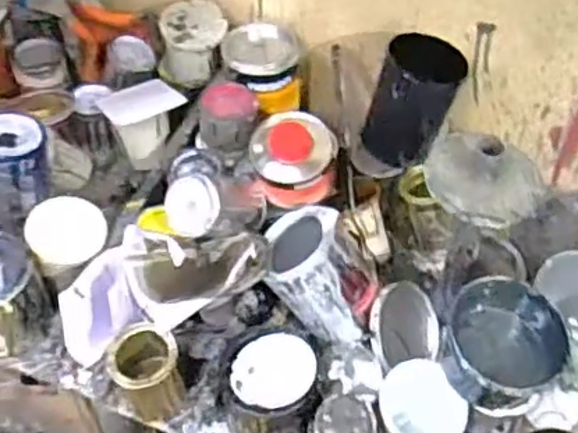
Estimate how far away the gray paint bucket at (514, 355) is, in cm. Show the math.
Opposite edges: (504, 276), (505, 417)
Real size ~ 14.5 cm
Size in pixels = sqrt((505 - 504)**2 + (417 - 276)**2) = 141 px
Focal length ~ 780 px
Distance = focal length * real size / size in pixels = 780 * 14.5 / 141 = 80.2 cm
